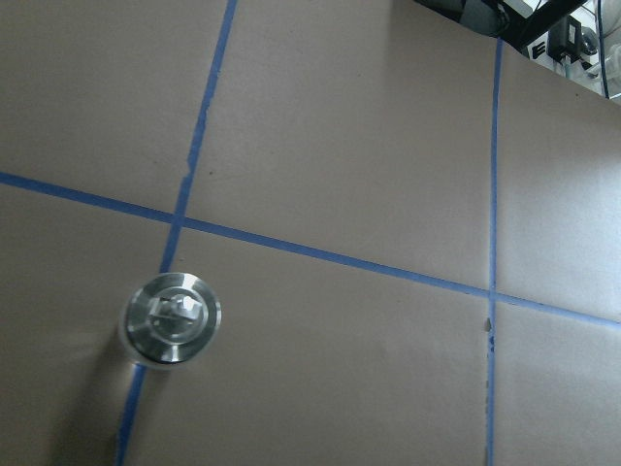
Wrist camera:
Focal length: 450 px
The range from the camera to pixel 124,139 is 437 mm.
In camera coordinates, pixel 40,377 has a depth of 364 mm.
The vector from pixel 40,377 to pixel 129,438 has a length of 89 mm.
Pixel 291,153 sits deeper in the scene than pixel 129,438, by 128 mm.
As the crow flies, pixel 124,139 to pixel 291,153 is 175 mm.
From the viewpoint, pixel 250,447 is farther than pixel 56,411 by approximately 55 mm.
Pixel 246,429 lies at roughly 420 mm from the camera.
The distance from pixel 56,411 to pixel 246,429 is 162 mm.
